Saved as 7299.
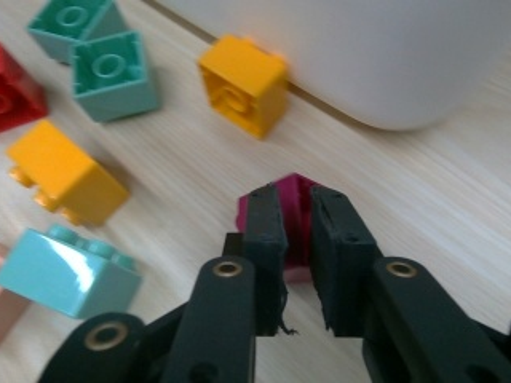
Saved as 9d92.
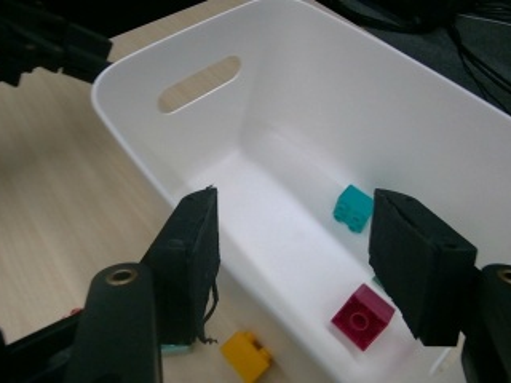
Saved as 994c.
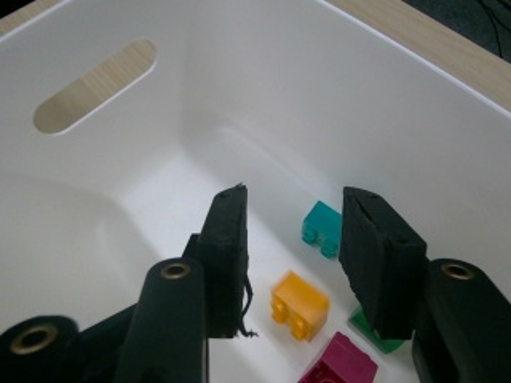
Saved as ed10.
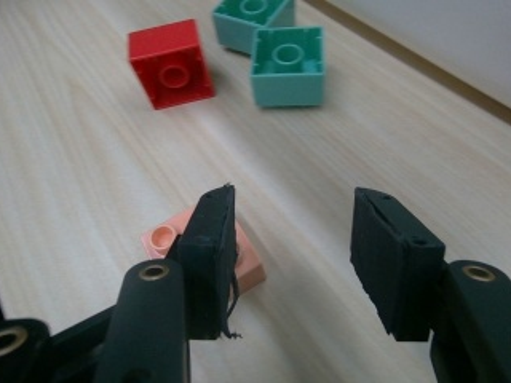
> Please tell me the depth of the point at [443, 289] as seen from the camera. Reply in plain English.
The point at [443, 289] has a depth from the camera of 6.8 cm.
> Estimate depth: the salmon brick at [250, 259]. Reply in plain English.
The estimated depth of the salmon brick at [250, 259] from the camera is 9.5 cm.
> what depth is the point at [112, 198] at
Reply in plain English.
The image puts the point at [112, 198] at a depth of 15.3 cm.
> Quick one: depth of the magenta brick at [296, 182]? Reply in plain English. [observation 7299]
The range from the camera to the magenta brick at [296, 182] is 11.3 cm.
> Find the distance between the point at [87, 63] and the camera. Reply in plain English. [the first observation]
Seen from the camera, the point at [87, 63] lies at a depth of 16.3 cm.
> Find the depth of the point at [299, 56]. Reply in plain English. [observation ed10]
The point at [299, 56] appears at a camera distance of 15.7 cm.
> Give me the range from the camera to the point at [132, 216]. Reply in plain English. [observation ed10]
The point at [132, 216] lies at roughly 14.8 cm from the camera.
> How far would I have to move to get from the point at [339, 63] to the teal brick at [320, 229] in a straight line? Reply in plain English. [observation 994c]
The direct distance between the point at [339, 63] and the teal brick at [320, 229] works out to 10.5 cm.
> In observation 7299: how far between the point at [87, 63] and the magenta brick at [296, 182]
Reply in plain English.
The point at [87, 63] and the magenta brick at [296, 182] sit about 11.9 cm from each other.
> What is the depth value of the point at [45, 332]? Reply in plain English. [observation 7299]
The range from the camera to the point at [45, 332] is 13.1 cm.
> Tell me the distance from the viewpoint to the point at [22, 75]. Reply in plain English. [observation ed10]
Looking through the camera, the point at [22, 75] is about 20.0 cm away.
